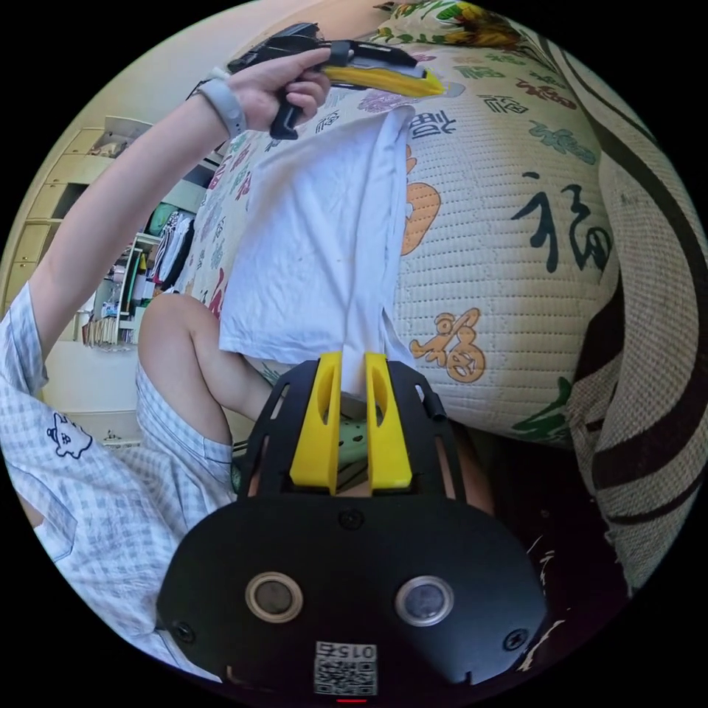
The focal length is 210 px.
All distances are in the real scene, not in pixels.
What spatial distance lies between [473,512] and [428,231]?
18.5cm

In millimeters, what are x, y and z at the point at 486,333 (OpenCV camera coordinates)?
(91, -18, 129)

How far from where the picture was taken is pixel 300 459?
0.064 m

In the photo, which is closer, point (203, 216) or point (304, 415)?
point (304, 415)

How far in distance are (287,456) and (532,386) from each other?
0.160 meters

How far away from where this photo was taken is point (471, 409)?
15.0 centimetres

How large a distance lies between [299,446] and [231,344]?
0.258 m

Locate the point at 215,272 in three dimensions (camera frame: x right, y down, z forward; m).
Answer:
(-0.321, -0.198, 0.384)

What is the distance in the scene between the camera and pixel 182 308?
11.11 inches

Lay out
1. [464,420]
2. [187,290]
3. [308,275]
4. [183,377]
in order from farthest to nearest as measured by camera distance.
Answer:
[187,290] > [183,377] > [308,275] > [464,420]

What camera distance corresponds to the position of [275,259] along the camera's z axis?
0.738 feet

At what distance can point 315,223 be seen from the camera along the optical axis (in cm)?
19.2

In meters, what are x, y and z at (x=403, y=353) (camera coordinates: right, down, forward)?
(0.036, -0.005, 0.158)

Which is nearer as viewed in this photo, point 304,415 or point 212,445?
point 304,415

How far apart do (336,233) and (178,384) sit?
1.063 feet

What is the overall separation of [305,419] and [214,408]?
33.1 cm

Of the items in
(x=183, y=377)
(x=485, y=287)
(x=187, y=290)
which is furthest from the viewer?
(x=187, y=290)

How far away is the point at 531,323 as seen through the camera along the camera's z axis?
0.367 feet

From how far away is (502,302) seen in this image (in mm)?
122

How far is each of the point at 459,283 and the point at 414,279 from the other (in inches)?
1.41

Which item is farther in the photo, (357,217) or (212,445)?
(212,445)

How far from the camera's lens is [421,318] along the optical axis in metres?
0.153

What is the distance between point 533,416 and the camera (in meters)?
0.123
